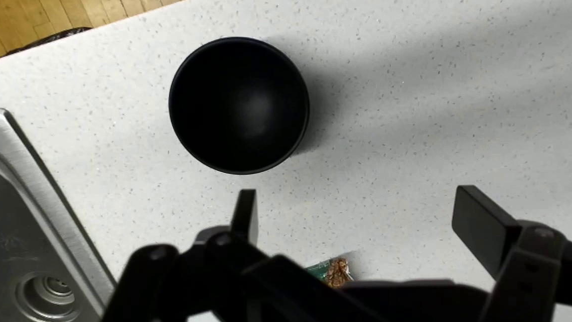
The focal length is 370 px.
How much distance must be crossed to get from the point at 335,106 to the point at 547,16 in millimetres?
216

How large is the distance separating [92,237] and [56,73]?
0.189m

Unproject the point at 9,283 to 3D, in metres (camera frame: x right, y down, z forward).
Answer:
(-0.470, 0.208, 0.625)

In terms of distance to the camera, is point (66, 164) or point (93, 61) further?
point (66, 164)

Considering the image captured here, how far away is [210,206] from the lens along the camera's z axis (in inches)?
16.57

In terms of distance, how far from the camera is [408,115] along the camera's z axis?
0.389 meters

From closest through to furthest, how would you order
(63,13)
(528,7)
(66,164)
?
(528,7) < (66,164) < (63,13)

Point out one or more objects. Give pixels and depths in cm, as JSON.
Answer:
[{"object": "green bar", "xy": [331, 272], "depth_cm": 43.6}]

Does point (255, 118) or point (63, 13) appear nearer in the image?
point (255, 118)

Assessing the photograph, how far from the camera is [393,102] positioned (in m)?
0.383

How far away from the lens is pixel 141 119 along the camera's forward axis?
382 millimetres

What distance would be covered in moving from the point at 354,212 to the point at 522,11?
26.0cm

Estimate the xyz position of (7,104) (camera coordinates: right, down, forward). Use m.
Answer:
(-0.282, -0.057, 0.374)

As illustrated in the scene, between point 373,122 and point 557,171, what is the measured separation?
224mm

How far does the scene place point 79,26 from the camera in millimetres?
1167

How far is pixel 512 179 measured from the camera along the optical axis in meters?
0.421

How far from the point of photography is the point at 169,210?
0.421m

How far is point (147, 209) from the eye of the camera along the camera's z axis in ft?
1.379
